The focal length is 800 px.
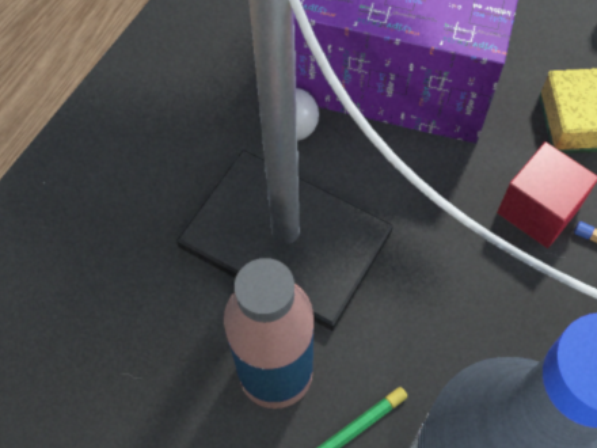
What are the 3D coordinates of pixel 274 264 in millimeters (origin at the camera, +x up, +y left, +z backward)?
(-20, 12, -409)

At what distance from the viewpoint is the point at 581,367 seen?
0.748 ft

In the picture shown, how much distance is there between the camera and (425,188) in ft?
1.370

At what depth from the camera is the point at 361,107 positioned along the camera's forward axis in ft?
2.026

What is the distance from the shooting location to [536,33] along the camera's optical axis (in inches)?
26.19

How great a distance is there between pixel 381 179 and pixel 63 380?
266mm

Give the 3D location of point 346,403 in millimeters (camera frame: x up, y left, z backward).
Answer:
(-118, -32, -527)

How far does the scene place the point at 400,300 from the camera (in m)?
0.559

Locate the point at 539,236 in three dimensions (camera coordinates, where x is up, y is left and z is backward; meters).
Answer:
(-0.009, -0.173, -0.571)

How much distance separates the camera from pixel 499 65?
53.1 cm

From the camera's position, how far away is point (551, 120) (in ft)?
1.996

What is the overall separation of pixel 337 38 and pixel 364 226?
0.132 metres

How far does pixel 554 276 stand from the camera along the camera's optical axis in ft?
1.370

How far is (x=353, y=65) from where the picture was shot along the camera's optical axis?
22.65 inches
